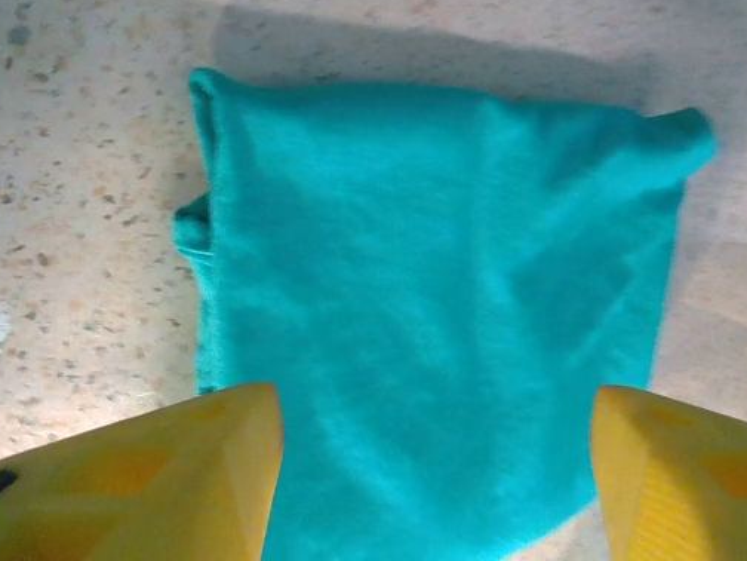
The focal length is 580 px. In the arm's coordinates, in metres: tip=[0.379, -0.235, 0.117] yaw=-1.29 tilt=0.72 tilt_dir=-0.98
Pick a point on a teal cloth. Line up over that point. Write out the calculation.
Teal cloth: pixel (437, 263)
Going straight down, the gripper lands at: (250, 277)
Error right in the image ≈ 0.062 m
Error up in the image ≈ -0.011 m, ignoring height (the point only appears above the landing spot because of the viewpoint)
Image right, in the arm's axes = (cos(yaw), sin(yaw)) = (cos(-1.29), sin(-1.29)) = (0.277, -0.961)
Image up, in the arm's axes = (-sin(yaw), cos(yaw)) = (0.961, 0.277)
Move = error right × image right + error up × image up = 0.062 × (0.277, -0.961) + (-0.011) × (0.961, 0.277) = (0.007, -0.063) m
Target = tip + move = (0.379, -0.235) + (0.007, -0.063) = (0.386, -0.298) m
Distance to move = √(0.007² + (-0.063)²) = 0.063 m
Lined up before the move (within 0.02 m)? 0.063 ≥ 0.02, so no
